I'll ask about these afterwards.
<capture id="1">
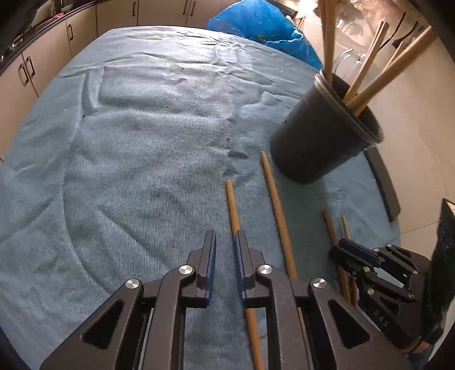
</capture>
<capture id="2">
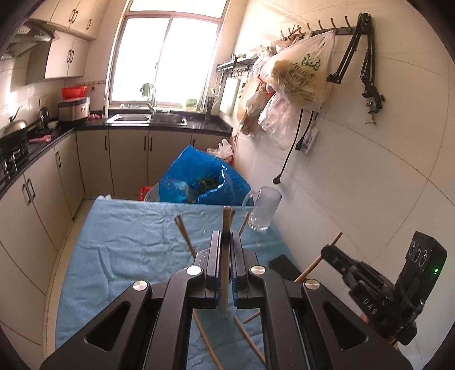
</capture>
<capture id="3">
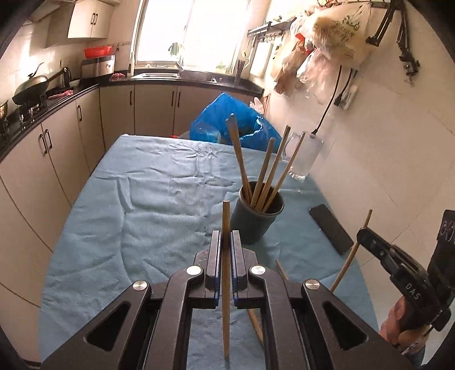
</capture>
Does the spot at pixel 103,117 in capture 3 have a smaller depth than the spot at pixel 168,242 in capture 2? No
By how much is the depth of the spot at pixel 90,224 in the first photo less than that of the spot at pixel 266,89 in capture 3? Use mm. 1128 mm
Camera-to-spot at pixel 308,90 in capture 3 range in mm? 600 mm
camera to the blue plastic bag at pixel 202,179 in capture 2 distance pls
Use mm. 947 mm
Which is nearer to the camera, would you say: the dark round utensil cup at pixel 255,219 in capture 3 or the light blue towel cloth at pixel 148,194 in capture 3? The dark round utensil cup
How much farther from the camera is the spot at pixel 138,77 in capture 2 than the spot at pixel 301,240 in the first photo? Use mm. 1313 mm
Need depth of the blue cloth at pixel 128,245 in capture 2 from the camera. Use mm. 435 mm
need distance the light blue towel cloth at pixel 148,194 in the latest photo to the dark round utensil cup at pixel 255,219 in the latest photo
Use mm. 243 mm
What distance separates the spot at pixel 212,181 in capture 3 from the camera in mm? 449 mm
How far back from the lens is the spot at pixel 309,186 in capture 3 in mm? 546 mm
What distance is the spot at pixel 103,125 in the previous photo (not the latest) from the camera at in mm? 1125 mm
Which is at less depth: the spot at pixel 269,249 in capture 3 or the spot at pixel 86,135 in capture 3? The spot at pixel 269,249 in capture 3
